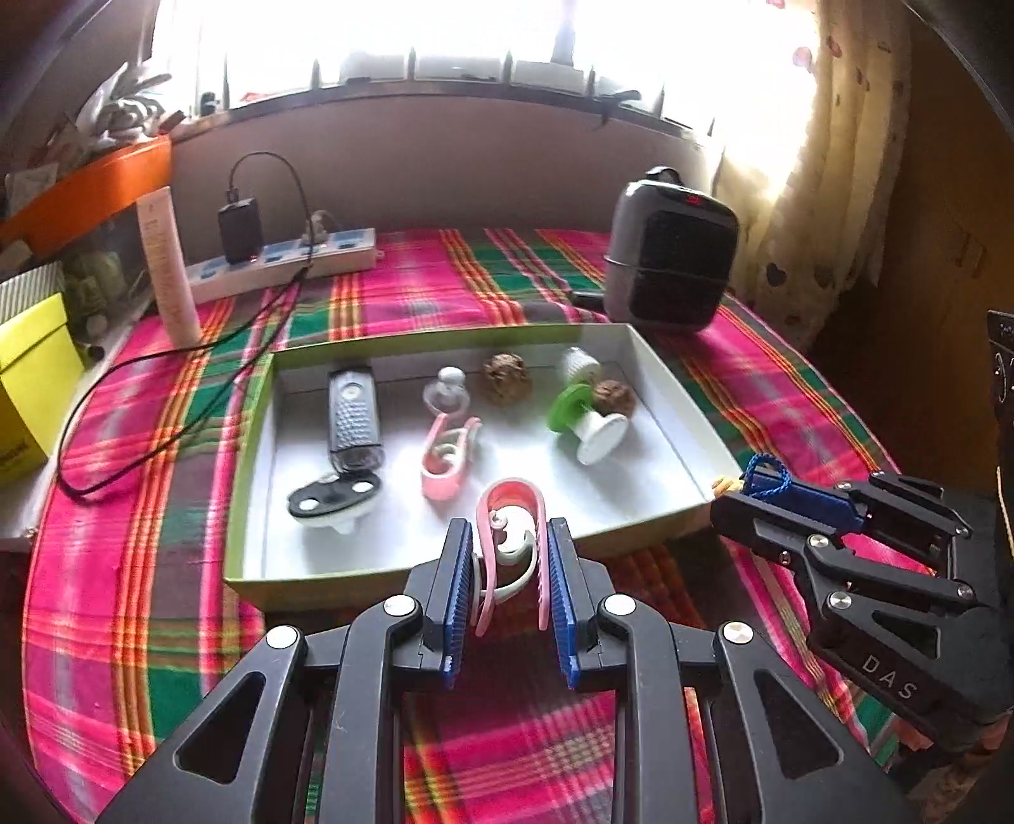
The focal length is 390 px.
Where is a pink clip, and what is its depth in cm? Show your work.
Location: (445, 459)
Edge pixels: (424, 449), (467, 463)
Size in the image = √((467 − 424)² + (463 − 449)²) = 45 px
Real size ≈ 2.3 cm
Distance from the camera = focal length × real size ÷ size in the image = 390 × 2.3 ÷ 45 = 19.9 cm
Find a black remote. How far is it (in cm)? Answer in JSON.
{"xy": [353, 438], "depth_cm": 18.0}
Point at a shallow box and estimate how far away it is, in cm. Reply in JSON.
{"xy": [649, 493], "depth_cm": 20.5}
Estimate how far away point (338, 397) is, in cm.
19.8
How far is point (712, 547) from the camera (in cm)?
18.4
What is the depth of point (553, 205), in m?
0.554
